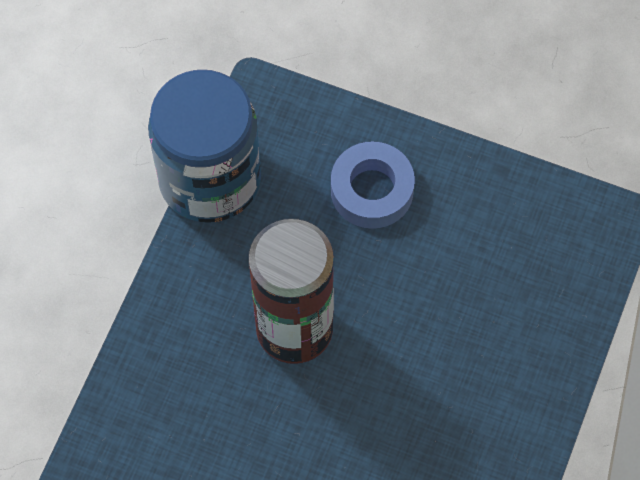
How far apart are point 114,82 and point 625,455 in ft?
3.434

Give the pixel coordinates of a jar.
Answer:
[205,145]

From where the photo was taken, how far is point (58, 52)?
1.393m

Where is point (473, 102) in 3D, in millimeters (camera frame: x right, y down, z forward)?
(112, -100, 1376)

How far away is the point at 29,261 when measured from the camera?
1.329 m

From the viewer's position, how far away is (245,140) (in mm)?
1258

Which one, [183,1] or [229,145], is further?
[183,1]

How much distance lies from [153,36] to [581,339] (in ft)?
1.265

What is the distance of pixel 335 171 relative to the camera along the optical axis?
4.374 ft

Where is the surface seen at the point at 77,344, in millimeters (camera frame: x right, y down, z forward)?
(-167, 72, 1304)

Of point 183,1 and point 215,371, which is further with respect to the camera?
point 183,1

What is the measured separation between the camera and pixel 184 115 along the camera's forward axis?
1257mm

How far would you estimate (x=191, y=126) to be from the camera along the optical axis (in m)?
1.253

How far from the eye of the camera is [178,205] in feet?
4.331

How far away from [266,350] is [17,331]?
6.84 inches

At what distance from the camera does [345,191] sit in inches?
52.25

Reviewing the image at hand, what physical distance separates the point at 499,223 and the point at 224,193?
19.8 cm

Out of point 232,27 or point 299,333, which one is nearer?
point 299,333
